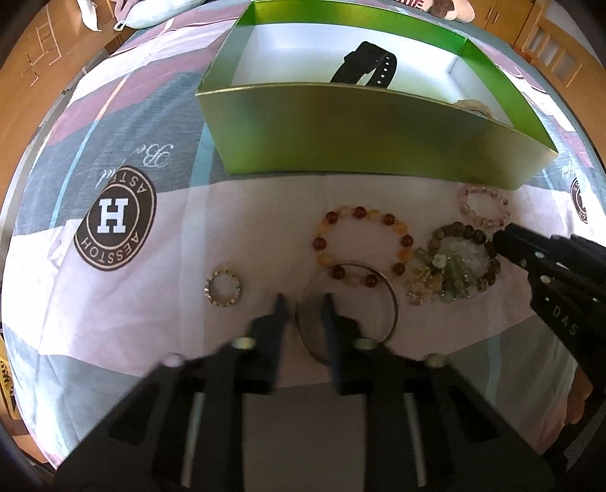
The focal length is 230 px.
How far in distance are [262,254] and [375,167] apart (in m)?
0.093

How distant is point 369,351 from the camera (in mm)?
73

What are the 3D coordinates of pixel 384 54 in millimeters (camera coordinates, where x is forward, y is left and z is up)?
(116, -57, 130)

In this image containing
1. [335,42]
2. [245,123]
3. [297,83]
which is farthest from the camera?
[335,42]

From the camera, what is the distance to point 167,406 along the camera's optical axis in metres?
0.043

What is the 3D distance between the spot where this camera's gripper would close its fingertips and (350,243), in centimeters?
4.5

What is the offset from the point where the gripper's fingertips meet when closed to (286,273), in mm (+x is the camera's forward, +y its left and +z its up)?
(1, 9, 17)

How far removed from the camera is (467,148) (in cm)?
11.7

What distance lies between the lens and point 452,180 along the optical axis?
0.158 meters

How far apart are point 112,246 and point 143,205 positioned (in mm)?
40

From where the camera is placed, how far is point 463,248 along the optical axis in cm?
14.0

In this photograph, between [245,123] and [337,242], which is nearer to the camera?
[245,123]

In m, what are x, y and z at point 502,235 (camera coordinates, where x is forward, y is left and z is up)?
(0.123, -0.145, 0.004)

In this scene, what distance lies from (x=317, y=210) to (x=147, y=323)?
13.2 centimetres

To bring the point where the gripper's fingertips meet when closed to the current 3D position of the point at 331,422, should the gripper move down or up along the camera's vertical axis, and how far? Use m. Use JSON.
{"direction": "down", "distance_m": 0.069}

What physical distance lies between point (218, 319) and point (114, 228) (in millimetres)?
108

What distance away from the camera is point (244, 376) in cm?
6.3

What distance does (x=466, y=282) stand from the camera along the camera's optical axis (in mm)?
123

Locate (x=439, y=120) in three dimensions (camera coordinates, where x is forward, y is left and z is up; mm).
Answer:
(98, -74, 65)

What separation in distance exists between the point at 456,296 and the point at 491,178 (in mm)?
112

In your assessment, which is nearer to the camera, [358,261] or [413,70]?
[358,261]

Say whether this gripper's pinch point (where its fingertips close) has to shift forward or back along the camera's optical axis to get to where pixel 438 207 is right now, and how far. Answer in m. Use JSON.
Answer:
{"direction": "forward", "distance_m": 0.019}

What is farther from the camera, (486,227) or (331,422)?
(486,227)

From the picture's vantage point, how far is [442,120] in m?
0.098

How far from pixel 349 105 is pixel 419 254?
3.88 inches

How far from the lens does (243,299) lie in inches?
4.95

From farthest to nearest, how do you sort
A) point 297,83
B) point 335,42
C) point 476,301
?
point 335,42 → point 476,301 → point 297,83
